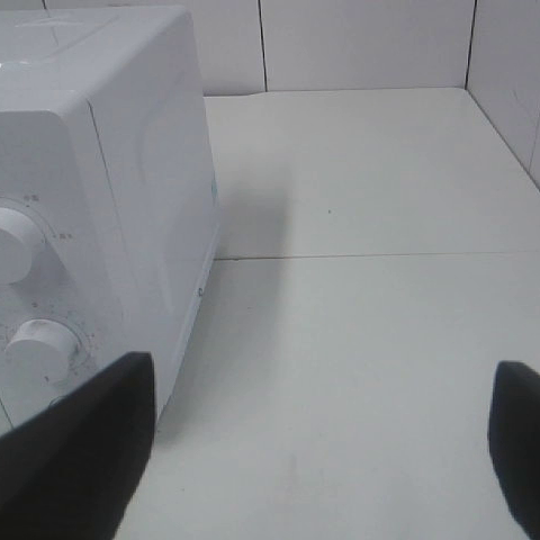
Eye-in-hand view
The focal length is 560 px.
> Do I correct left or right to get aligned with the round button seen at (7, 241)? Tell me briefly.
Looks like left.
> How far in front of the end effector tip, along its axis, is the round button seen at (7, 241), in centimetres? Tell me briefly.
17.0 cm from the fingertips.
